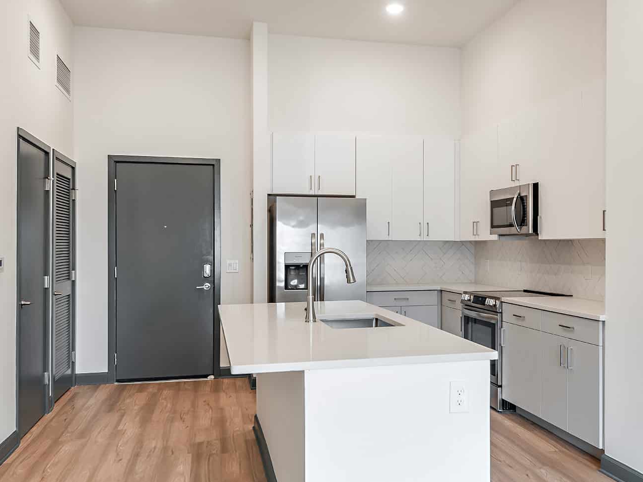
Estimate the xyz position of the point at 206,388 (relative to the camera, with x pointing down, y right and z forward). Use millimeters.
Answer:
(1292, -1000, 5331)

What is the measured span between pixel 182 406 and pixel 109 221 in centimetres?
186

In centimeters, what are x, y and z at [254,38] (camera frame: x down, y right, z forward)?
(-178, -58, 533)

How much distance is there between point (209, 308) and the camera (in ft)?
18.6

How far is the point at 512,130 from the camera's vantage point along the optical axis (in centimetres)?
455

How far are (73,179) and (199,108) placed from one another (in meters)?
1.27

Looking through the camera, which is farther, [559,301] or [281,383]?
[559,301]

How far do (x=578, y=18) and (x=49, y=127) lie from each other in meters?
3.86

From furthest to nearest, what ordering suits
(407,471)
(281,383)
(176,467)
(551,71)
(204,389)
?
(204,389) → (551,71) → (176,467) → (281,383) → (407,471)

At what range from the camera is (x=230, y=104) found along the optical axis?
5754mm

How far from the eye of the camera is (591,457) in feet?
10.9

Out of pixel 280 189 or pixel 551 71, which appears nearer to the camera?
pixel 551 71

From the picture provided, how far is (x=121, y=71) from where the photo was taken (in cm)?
559

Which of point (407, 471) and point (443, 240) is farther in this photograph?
point (443, 240)

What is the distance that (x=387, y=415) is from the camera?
210 cm

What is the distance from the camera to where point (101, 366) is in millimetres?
5568

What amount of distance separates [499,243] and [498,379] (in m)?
1.53

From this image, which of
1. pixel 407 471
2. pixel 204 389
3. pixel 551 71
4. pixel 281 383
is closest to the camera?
pixel 407 471

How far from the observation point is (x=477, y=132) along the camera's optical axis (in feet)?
17.4

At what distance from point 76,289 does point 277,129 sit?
2.28m

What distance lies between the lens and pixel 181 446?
149 inches

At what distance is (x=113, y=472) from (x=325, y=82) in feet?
12.3

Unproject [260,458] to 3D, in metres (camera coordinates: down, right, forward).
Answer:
(1.27, -0.35, 3.51)
